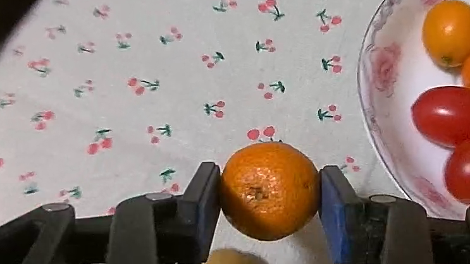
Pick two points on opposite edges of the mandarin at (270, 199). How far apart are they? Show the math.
Physical span ≈ 3.0 cm
Edges: (270, 142), (270, 241)
Span in the image = 241 − 142 = 99 px
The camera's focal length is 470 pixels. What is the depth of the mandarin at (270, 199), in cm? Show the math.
Depth = focal length × physical span ÷ span in the image = 470 × 3.0 ÷ 99 = 14.2 cm
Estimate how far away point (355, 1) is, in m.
0.29
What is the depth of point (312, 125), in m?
0.24
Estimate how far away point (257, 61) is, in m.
0.27
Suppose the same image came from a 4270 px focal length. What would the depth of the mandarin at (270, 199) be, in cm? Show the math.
Depth = focal length × physical span ÷ span in the image = 4270 × 3.0 ÷ 99 = 129.4 cm
